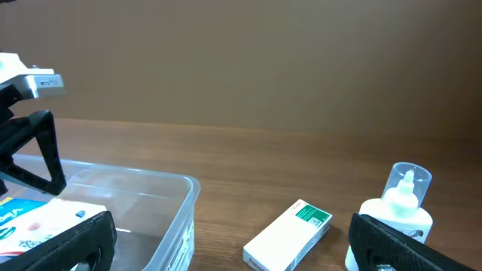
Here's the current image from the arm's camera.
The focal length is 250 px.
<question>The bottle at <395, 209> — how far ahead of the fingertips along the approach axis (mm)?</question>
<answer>About 103 millimeters.</answer>
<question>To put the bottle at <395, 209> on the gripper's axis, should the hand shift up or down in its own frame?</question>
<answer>In the gripper's own frame, the vertical direction toward the bottle at <395, 209> is down.</answer>
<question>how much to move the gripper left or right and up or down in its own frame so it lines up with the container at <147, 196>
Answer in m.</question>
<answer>Go 0.115 meters to the left and 0.128 meters down.</answer>
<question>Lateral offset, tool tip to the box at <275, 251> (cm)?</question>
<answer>Something like 4.0 centimeters to the right.</answer>
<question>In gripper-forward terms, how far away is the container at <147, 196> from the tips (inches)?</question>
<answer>Approx. 6.9 inches.</answer>
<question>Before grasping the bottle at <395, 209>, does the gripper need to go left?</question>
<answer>no</answer>
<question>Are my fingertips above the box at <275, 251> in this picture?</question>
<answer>Yes.</answer>
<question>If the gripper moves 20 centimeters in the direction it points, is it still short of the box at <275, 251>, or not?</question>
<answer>no</answer>
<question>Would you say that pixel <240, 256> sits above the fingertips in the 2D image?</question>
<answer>No.</answer>
